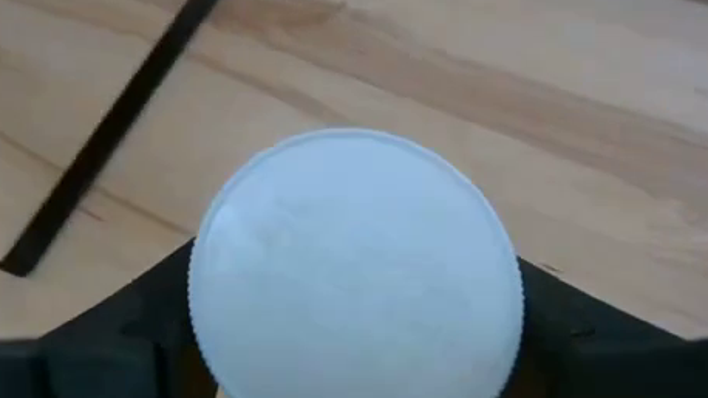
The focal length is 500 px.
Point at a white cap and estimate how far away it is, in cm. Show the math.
Position in the image: (357, 299)
Endpoints: (189, 280), (520, 280)
Apparent span = 520 − 189 = 331 px
Physical span ≈ 4.5 cm
Depth = focal length × physical span / apparent span = 500 × 4.5 / 331 = 6.8 cm
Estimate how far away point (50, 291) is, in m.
0.164
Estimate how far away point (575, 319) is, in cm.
6.3
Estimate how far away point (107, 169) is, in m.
0.182
